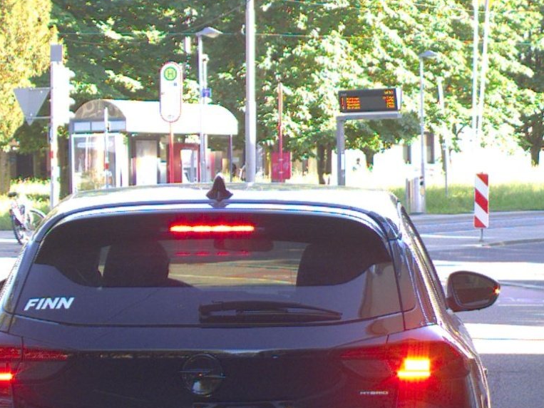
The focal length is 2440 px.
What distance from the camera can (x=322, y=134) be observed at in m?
76.0

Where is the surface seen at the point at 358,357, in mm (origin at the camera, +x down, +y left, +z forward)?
(440, -249, 7019)

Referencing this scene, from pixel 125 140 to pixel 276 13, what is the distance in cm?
1916

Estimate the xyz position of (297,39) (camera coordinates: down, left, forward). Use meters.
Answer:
(-5.06, -0.79, 75.78)

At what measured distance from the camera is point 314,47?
250ft

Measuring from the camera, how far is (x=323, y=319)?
7.02 m

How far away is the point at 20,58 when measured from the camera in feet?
208

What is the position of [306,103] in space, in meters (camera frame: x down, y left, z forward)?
(-3.11, -1.10, 76.53)

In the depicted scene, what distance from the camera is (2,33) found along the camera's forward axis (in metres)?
64.5

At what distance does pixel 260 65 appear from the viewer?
249 feet

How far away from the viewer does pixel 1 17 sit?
2476 inches

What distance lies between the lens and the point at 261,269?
7247 mm

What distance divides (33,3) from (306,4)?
14.4 m

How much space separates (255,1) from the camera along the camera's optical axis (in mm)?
74439

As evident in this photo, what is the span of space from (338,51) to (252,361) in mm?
68766
